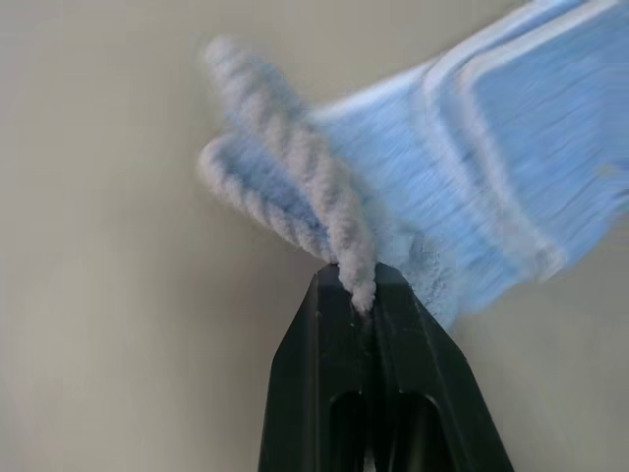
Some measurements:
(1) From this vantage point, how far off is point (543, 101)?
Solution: I'd estimate 14.6 cm.
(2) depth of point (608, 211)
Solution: Approximately 15.4 cm.
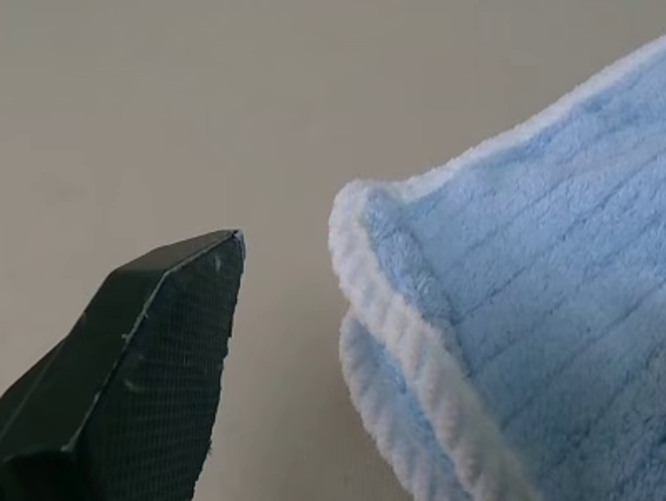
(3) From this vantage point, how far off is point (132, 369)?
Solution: I'd estimate 6.8 cm.
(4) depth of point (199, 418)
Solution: Approximately 8.6 cm.
